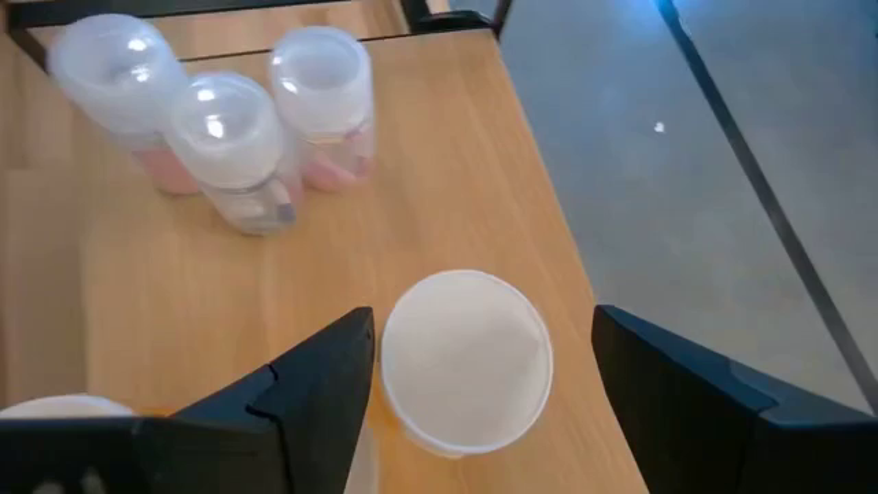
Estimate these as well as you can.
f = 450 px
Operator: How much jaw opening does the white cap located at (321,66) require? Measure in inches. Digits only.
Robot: 1.2
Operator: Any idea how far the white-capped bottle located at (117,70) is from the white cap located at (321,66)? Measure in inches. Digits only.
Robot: 2.3
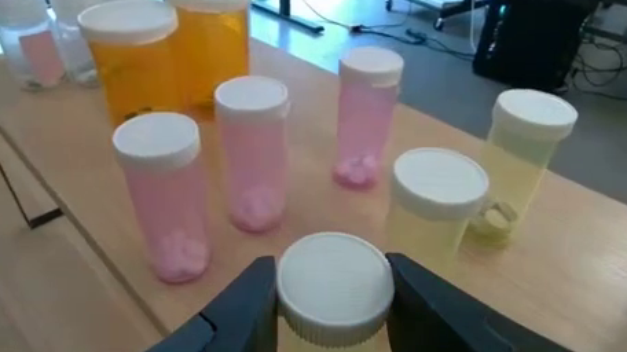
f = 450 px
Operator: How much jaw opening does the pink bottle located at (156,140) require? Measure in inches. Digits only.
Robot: 1.0
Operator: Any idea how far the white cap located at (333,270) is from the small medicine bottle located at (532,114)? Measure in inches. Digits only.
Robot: 4.0
